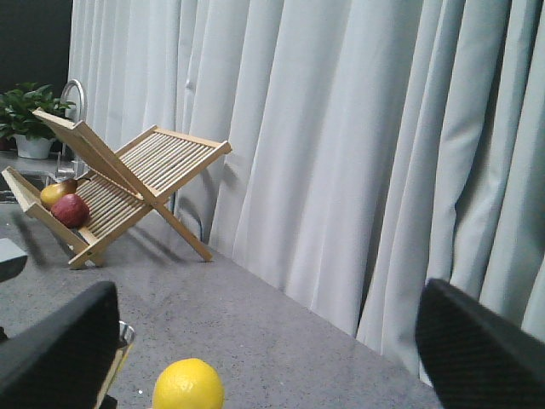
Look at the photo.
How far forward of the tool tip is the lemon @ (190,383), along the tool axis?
192 mm.

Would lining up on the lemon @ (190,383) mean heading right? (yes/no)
No.

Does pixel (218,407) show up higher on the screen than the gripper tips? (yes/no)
No.

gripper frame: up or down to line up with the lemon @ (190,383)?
Down.

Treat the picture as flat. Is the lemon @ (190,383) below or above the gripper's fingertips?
Below.

